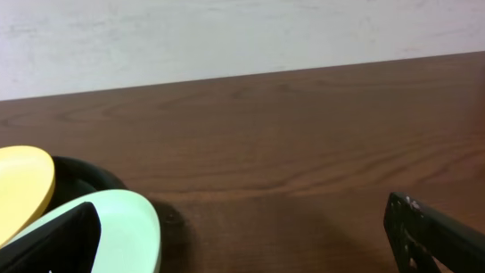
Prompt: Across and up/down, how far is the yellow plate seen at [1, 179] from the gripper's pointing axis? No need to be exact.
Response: left by 0.30 m, down by 0.16 m

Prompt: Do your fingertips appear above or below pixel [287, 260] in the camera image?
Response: above

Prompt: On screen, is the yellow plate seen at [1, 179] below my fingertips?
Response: no

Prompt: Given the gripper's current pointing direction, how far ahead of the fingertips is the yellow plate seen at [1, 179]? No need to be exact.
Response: 0.23 m

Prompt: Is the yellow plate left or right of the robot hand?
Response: left

